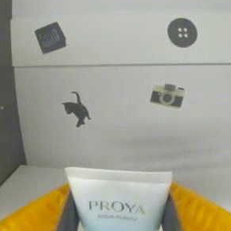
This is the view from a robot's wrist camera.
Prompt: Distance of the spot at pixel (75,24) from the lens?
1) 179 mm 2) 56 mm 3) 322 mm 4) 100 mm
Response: 3

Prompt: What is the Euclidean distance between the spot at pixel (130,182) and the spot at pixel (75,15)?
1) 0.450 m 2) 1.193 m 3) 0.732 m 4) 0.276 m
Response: 4

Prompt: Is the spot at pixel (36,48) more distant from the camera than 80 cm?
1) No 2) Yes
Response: 1

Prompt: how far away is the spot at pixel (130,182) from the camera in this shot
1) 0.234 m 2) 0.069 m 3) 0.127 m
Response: 3

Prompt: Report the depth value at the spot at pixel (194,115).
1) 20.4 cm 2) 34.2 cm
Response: 2

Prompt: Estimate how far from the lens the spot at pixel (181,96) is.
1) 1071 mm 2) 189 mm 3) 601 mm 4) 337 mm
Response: 4

